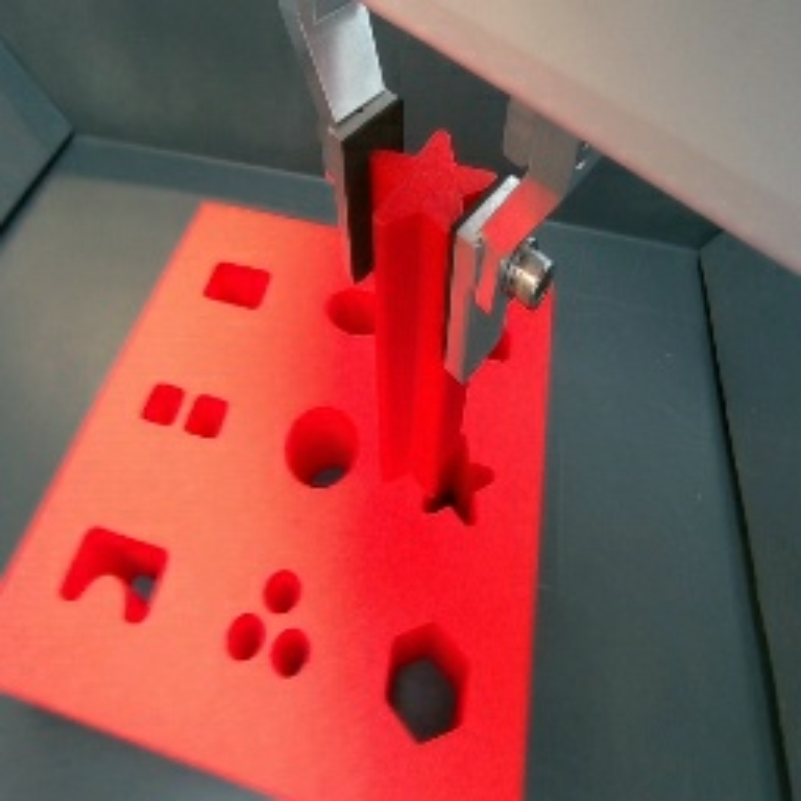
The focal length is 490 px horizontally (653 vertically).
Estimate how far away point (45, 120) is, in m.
0.422
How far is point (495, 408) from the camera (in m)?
0.255
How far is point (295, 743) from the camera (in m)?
0.188
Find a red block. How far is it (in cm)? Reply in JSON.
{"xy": [220, 571], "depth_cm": 21.7}
